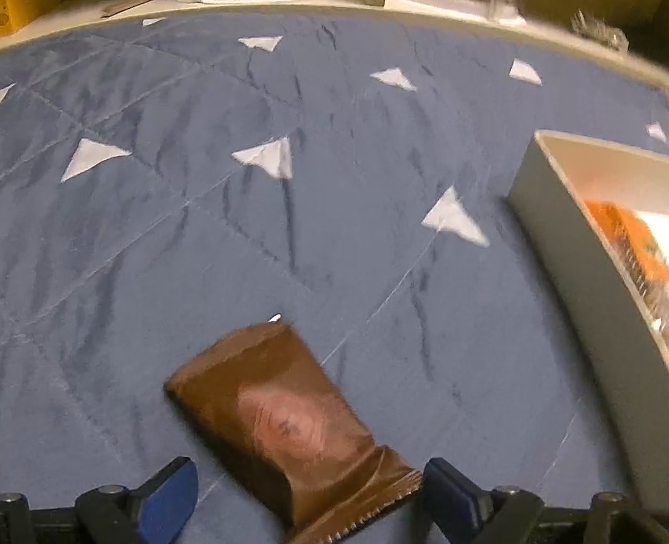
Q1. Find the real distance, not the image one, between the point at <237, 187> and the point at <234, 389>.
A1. approximately 4.7 inches

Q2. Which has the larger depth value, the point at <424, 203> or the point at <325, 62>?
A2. the point at <325, 62>

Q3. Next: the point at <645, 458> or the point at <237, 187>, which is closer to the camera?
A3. the point at <645, 458>

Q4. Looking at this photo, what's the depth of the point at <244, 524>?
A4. approximately 5.2 inches

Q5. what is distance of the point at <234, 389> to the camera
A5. approximately 5.8 inches

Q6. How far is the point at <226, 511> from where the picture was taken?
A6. approximately 5.3 inches

